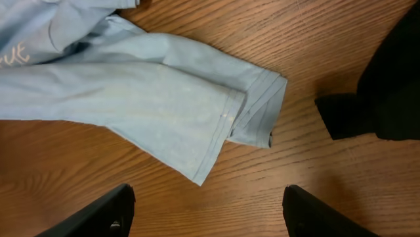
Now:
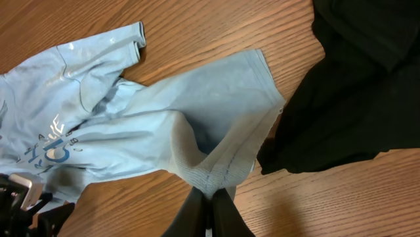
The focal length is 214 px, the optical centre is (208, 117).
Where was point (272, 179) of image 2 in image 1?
[342, 147]
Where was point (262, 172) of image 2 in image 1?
[333, 136]
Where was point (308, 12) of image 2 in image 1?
out of view
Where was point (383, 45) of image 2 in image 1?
out of view
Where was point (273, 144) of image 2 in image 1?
[357, 95]
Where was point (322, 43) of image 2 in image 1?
out of view
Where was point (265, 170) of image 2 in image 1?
[340, 133]
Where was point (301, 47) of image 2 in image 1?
out of view
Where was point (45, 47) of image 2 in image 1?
out of view
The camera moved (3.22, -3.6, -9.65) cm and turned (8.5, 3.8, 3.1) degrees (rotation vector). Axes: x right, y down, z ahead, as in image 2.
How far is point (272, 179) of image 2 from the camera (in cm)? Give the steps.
Same point in image 1: (342, 147)
Lens distortion: small
Without the rotation = (342, 147) rotated by (-8.5, -3.8, -3.1) degrees = (329, 171)
Parallax in x = 329 - 272 = 57 px
Pixels from centre = 329 - 208 = 121 px
Depth = (focal length × move right - pixels from centre × move ahead) / parallax = (214 × 3.22 - 121 × (-9.65)) / 57 = (689.08 - (-1167.65)) / 57 = 1856.73 / 57 = 32.6 cm
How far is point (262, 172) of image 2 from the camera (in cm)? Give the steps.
Same point in image 1: (333, 136)
Lens distortion: small
Without the rotation = (333, 136) rotated by (-8.5, -3.8, -3.1) degrees = (319, 161)
Parallax in x = 319 - 262 = 57 px
Pixels from centre = 319 - 208 = 111 px
Depth = (focal length × move right - pixels from centre × move ahead) / parallax = (214 × 3.22 - 111 × (-9.65)) / 57 = (689.08 - (-1071.15)) / 57 = 1760.23 / 57 = 30.9 cm
